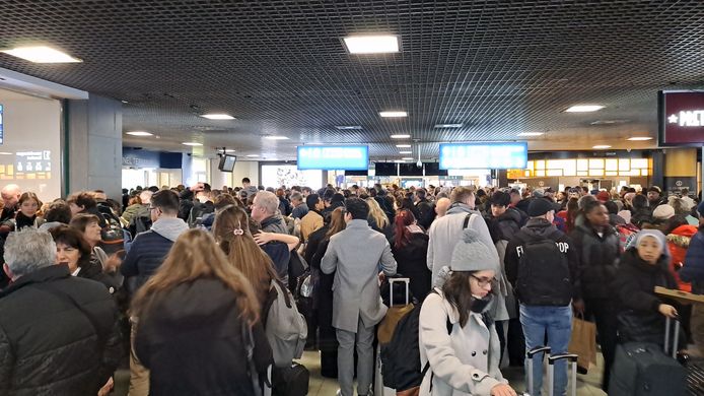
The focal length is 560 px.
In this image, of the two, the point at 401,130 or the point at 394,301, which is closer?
the point at 394,301

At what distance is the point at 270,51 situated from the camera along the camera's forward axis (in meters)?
5.93

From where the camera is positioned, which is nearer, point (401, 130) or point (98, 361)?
point (98, 361)

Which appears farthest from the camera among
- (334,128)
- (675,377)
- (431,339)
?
(334,128)

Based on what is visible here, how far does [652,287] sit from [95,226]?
4247 millimetres

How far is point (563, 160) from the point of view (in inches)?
938

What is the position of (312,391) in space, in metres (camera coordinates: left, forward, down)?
(0.35, 5.04, 1.75)

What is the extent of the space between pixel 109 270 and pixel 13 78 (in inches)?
177

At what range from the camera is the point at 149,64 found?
6660 millimetres

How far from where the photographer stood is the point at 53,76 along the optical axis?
7.49 meters

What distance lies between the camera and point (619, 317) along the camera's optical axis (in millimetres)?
3963

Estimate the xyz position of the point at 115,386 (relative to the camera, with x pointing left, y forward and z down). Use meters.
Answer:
(2.18, 5.14, 1.73)

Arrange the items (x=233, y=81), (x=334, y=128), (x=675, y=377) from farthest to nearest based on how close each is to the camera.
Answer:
(x=334, y=128), (x=233, y=81), (x=675, y=377)

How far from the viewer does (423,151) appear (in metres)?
22.2

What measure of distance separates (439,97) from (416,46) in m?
3.49

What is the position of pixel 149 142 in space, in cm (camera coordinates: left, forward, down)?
(730, 2011, -199)

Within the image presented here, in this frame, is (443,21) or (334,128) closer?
(443,21)

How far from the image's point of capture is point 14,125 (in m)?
9.25

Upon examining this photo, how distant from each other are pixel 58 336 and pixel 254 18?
314cm

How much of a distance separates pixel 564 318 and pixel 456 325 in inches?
87.8

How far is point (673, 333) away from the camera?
364 cm

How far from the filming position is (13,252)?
2.74 meters

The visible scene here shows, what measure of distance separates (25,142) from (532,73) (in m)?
7.96
